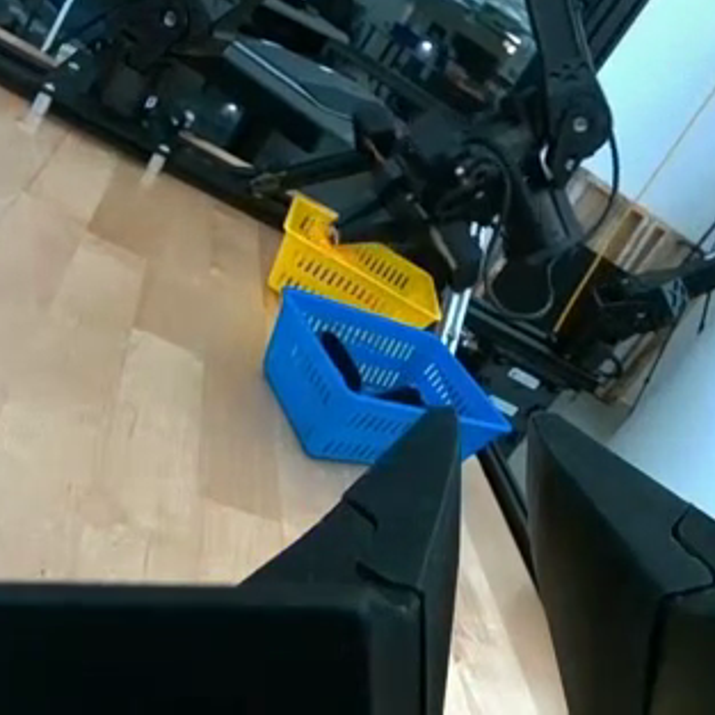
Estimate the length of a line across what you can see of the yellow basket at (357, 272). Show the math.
Real span ≈ 13.8 cm
Edge pixels: (284, 241), (433, 284)
Span in the image = √((433 − 284)² + (284 − 241)²) = 155 px
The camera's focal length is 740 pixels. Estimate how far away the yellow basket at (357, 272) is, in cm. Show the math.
Depth = focal length × real span ÷ span in the image = 740 × 13.8 ÷ 155 = 65.9 cm
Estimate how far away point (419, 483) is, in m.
0.079
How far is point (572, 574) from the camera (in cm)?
8.2
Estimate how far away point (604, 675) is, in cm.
7.3
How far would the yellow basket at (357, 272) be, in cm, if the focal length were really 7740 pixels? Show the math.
Depth = focal length × real span ÷ span in the image = 7740 × 13.8 ÷ 155 = 689.1 cm
